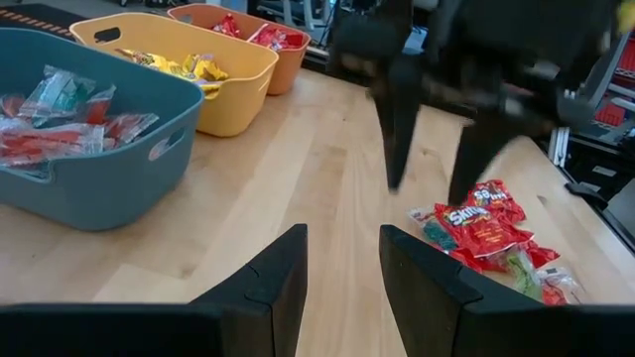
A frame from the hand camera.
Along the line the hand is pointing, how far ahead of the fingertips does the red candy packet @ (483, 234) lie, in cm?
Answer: Around 17.6 centimeters
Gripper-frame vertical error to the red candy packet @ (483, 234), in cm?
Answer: 9.7 centimeters down
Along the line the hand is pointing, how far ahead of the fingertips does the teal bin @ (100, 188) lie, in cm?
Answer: Around 9.4 centimeters
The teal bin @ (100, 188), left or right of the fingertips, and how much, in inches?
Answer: 6.0 inches to the left
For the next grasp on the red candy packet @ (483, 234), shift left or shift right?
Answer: Right
